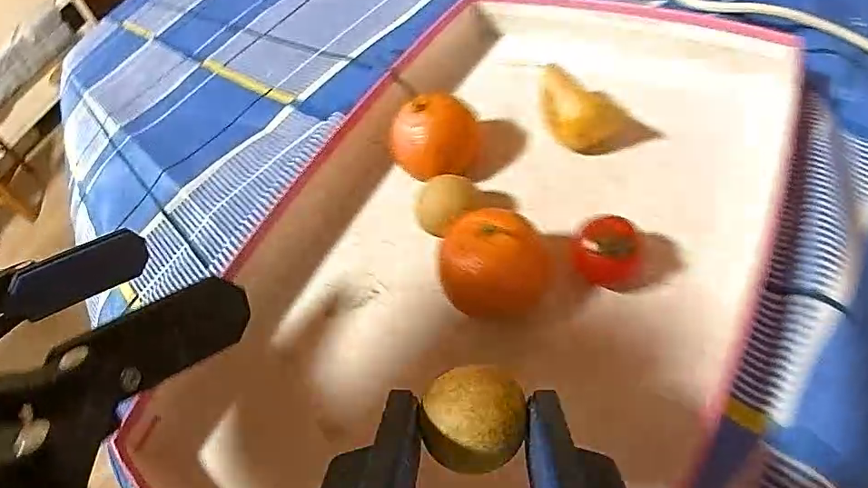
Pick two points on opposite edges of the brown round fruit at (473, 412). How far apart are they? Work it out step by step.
True size ~ 2.3 cm
Edges: (473, 365), (473, 474)
Size in the image = 474 - 365 = 109 px
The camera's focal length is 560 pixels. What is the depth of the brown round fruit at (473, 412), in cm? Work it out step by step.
Depth = focal length * true size / size in the image = 560 * 2.3 / 109 = 11.8 cm
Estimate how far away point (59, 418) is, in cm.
8.0
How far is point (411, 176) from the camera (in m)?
0.25
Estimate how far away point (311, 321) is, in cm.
22.7
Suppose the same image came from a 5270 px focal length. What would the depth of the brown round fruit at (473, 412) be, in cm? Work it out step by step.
Depth = focal length * true size / size in the image = 5270 * 2.3 / 109 = 111.2 cm
